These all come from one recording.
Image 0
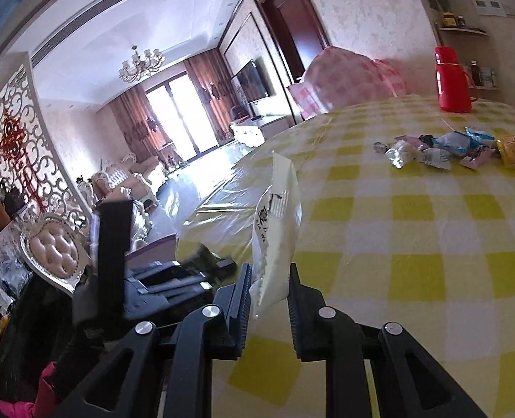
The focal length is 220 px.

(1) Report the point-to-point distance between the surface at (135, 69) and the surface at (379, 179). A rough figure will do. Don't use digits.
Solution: Fourteen feet.
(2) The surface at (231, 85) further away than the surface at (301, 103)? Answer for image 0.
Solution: Yep.
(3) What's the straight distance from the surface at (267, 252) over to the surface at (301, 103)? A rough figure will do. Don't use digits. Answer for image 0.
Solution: Five feet.
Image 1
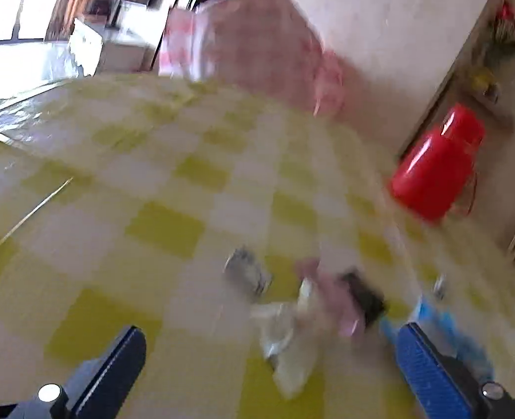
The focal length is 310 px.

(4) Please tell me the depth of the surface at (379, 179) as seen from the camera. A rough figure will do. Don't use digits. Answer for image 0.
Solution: One foot.
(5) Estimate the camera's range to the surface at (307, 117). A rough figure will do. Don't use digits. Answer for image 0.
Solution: Four feet.
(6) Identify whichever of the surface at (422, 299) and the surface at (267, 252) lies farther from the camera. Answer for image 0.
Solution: The surface at (422, 299).
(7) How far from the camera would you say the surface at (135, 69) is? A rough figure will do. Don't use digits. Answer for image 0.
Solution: Nine feet.
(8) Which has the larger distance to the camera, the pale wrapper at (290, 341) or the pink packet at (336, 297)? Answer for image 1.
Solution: The pink packet.
